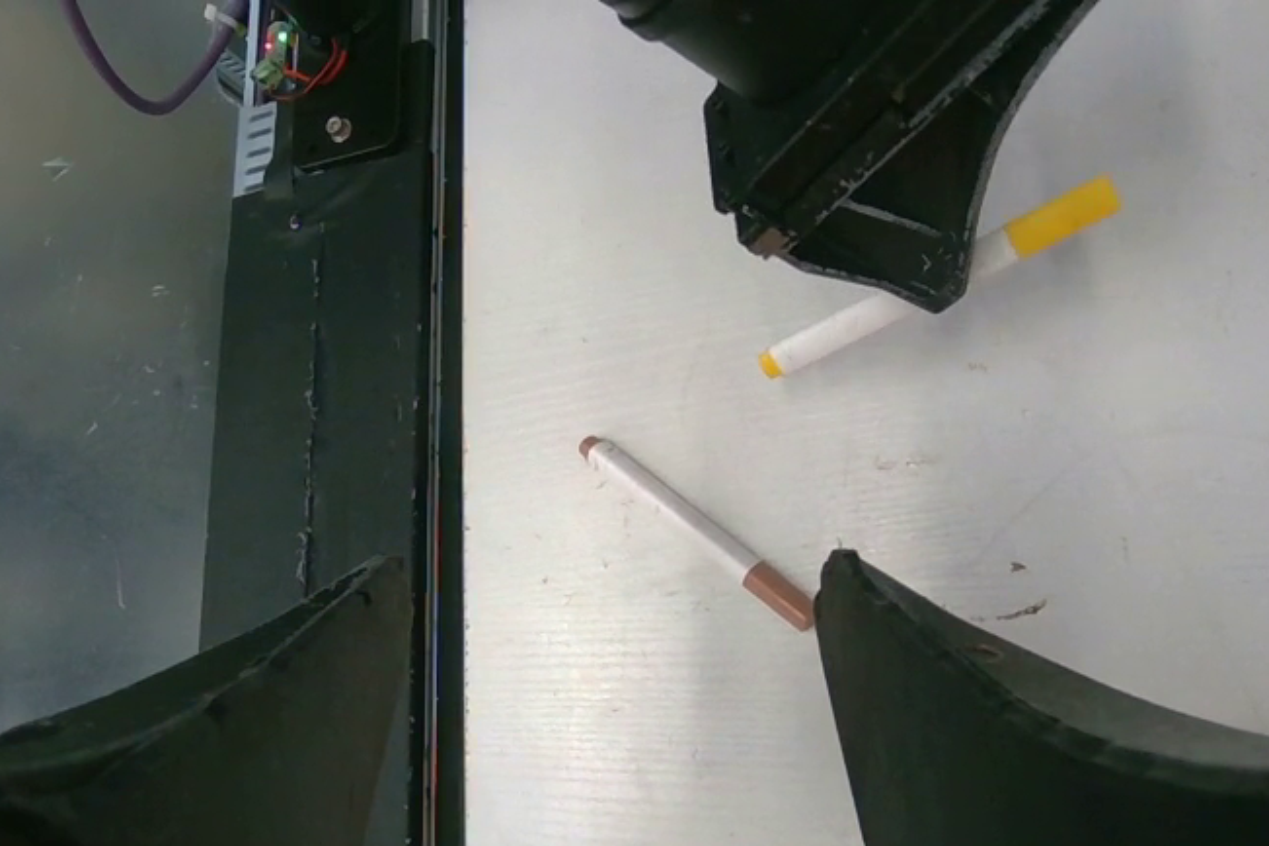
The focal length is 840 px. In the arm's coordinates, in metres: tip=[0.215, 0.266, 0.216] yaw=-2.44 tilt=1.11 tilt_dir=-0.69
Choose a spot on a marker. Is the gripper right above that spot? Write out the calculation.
Marker: pixel (747, 566)
Where the gripper would land: (786, 611)
Offset right in the image ≈ -0.016 m
Offset up in the image ≈ 0.019 m
Image right, in the arm's axes = (cos(yaw), sin(yaw)) = (cos(-2.44), sin(-2.44)) = (-0.764, -0.645)
Image up, in the arm's axes = (-sin(yaw), cos(yaw)) = (0.645, -0.764)
Move = offset right × image right + offset up × image up = -0.016 × (-0.764, -0.645) + 0.019 × (0.645, -0.764) = (0.024, -0.004) m
Goal = tip + move = (0.215, 0.266) + (0.024, -0.004) = (0.239, 0.262) m
Distance to move = √(0.024² + (-0.004)²) = 0.024 m
Lined up (within 0.02 m)? 0.024 ≥ 0.02, so no
